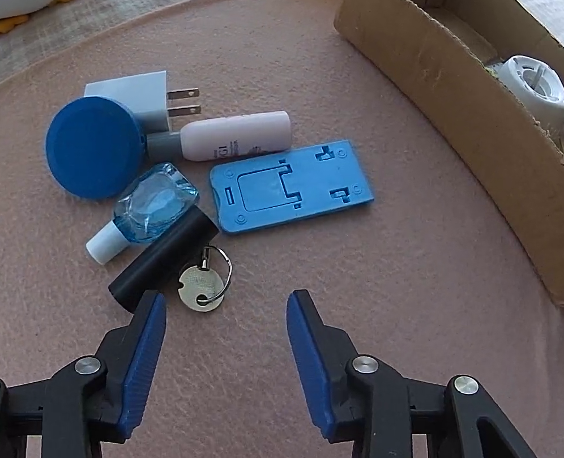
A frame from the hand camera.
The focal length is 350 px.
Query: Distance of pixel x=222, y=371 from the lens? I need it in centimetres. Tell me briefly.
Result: 13.5 cm from the camera.
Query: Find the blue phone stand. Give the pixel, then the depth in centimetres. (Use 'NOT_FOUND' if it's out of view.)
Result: x=290, y=185, 16.7 cm
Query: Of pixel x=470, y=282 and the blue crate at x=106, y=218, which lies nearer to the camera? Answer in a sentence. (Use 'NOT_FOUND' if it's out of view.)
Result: NOT_FOUND
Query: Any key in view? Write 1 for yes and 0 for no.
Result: 1
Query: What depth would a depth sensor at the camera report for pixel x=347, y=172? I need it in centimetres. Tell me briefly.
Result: 17.2 cm or so.
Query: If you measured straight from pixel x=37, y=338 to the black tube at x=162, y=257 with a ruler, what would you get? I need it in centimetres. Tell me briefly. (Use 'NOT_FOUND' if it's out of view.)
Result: roughly 7.3 cm
